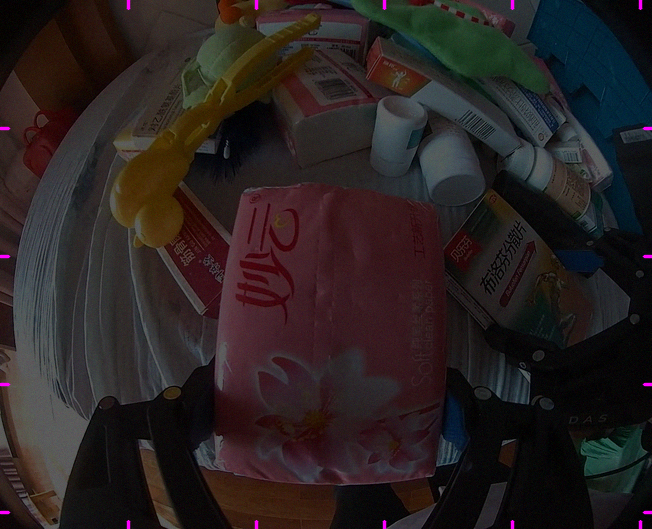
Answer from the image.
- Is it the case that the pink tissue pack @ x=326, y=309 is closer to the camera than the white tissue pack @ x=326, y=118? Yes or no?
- yes
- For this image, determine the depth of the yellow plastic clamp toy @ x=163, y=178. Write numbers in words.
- thirteen centimetres
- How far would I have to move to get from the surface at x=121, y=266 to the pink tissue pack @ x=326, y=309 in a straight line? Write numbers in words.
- nineteen centimetres
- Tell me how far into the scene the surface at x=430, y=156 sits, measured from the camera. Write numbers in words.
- fifteen centimetres
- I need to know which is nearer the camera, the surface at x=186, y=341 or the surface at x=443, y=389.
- the surface at x=443, y=389
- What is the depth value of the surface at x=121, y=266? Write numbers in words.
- sixteen centimetres
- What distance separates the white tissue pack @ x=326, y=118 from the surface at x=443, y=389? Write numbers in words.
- seventeen centimetres
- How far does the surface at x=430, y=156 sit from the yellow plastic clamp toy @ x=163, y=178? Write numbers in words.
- eighteen centimetres
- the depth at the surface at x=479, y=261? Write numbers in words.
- fourteen centimetres
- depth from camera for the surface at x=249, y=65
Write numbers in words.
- thirteen centimetres
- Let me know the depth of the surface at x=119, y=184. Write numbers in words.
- eleven centimetres
